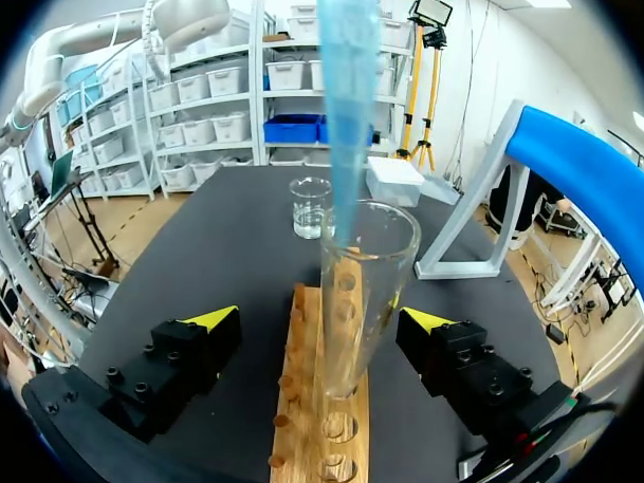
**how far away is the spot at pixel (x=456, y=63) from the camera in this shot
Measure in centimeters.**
It's roughly 139.5 cm from the lens.

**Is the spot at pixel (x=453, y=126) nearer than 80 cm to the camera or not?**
no

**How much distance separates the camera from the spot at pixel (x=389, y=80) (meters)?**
1.275 m, roughly.

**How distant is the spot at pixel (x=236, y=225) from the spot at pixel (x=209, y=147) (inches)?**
Just about 66.5 in.

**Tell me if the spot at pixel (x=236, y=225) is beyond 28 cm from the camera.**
yes

